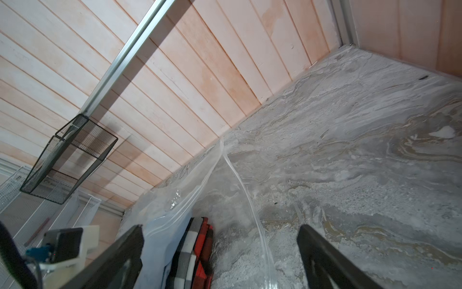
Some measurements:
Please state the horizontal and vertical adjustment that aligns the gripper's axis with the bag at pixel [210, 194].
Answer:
left: 0.037 m / down: 0.260 m
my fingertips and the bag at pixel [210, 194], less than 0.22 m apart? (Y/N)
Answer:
N
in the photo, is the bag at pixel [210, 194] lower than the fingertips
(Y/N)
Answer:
N
